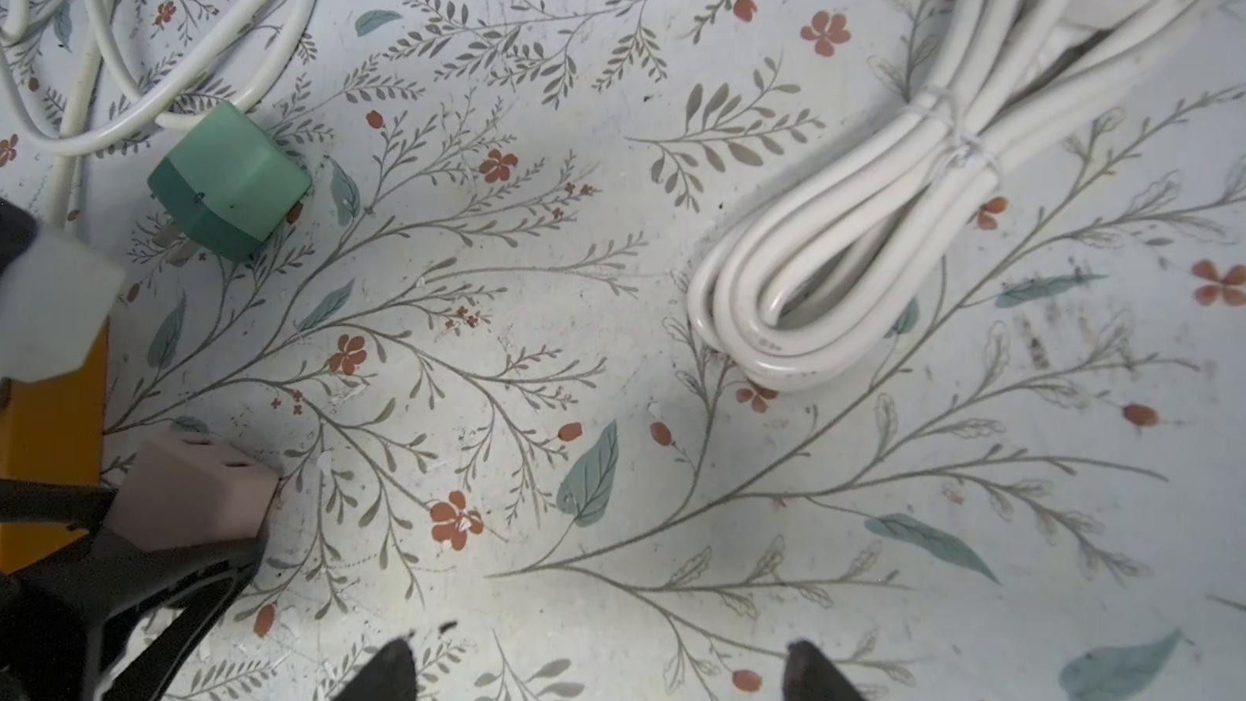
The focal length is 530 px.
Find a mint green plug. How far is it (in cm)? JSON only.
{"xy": [224, 182], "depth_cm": 20.2}
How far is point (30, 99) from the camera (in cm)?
28.2
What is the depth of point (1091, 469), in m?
0.147
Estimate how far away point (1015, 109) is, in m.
0.147
